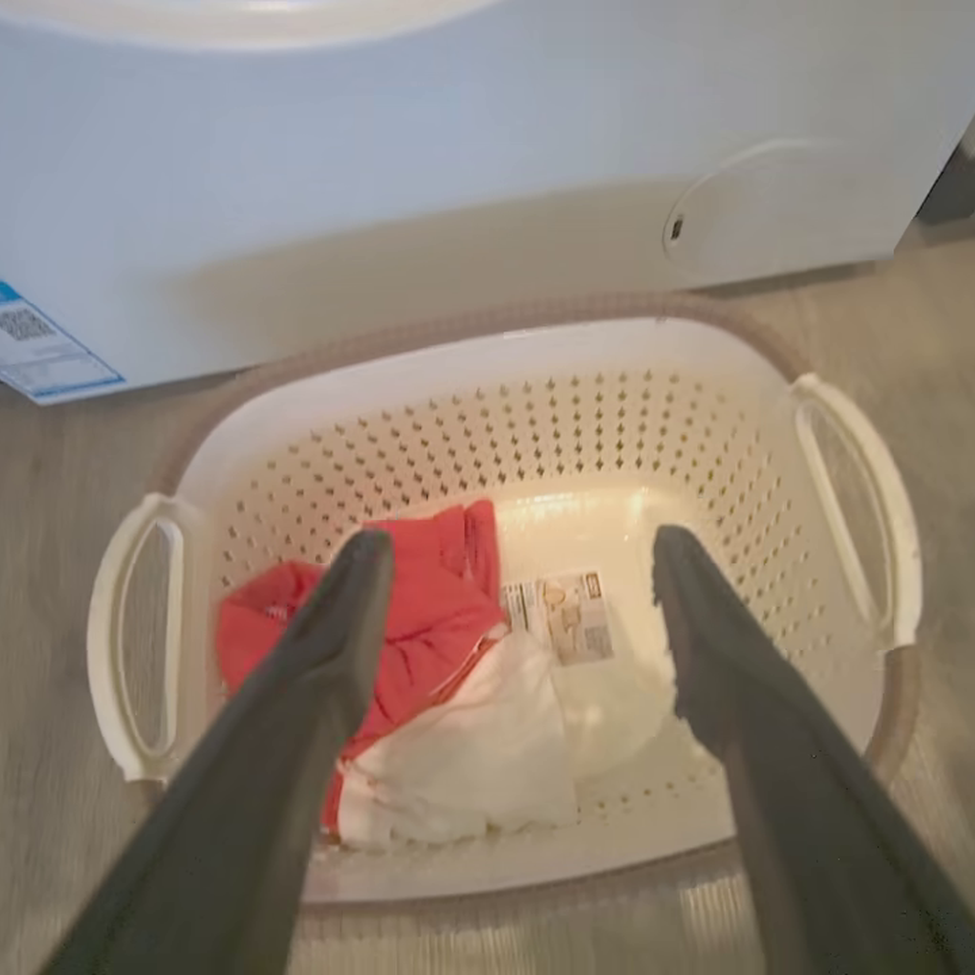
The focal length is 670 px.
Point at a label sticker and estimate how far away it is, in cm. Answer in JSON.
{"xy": [555, 607], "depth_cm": 38.6}
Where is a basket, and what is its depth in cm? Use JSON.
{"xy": [622, 415], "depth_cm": 35.5}
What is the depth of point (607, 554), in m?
0.398
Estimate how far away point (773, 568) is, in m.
0.321
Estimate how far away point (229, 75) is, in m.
0.260
